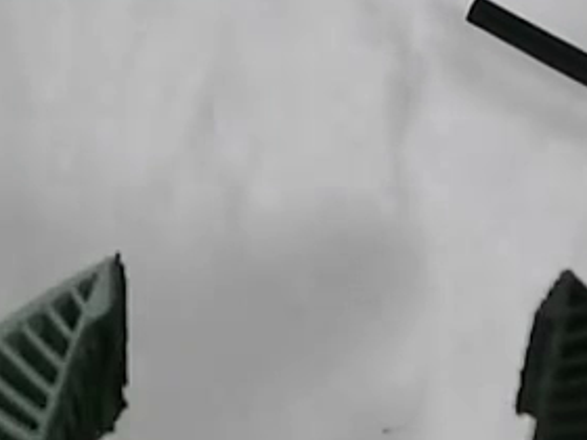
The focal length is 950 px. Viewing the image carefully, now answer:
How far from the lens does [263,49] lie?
150 millimetres

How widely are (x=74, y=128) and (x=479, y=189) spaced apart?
0.064 m

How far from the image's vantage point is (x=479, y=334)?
0.145m

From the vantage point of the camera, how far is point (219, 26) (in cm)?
15.1

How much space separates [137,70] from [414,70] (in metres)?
0.044

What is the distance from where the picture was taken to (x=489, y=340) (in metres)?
0.145

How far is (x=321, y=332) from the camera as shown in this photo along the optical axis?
14.7cm

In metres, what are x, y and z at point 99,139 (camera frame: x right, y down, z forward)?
(-0.031, -0.013, 0.152)

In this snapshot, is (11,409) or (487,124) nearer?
(11,409)

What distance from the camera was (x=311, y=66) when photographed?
0.149 metres

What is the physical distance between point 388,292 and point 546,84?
3.8 centimetres

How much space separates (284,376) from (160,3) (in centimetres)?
6.2

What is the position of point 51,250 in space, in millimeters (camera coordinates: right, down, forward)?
(-39, 5, 152)

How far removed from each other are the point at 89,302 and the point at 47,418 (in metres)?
0.021

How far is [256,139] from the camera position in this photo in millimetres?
150

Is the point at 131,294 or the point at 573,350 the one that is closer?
the point at 573,350

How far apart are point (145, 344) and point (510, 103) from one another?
66mm

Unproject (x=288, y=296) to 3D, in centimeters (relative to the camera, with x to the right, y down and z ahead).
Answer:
(-0.1, 1.1, 14.8)

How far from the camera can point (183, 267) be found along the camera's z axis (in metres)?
0.150

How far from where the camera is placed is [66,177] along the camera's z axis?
15.3cm
